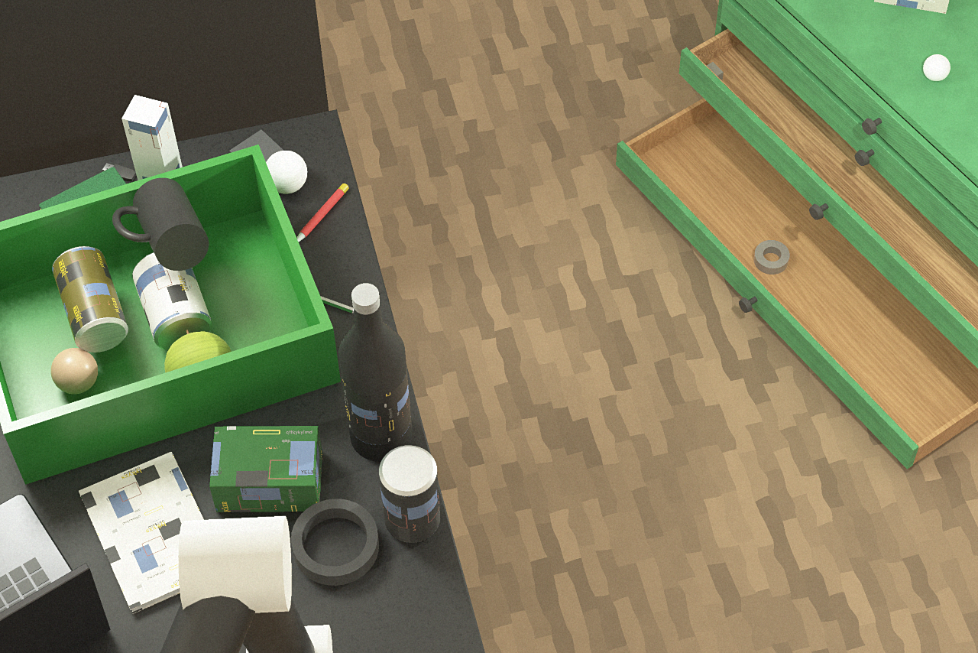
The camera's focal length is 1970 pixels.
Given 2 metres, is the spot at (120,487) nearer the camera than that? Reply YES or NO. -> NO.
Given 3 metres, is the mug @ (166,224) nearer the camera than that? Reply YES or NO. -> YES.
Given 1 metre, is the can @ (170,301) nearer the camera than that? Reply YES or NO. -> NO.
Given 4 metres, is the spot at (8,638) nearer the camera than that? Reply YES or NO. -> YES.
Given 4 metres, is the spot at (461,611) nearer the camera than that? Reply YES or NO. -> YES.
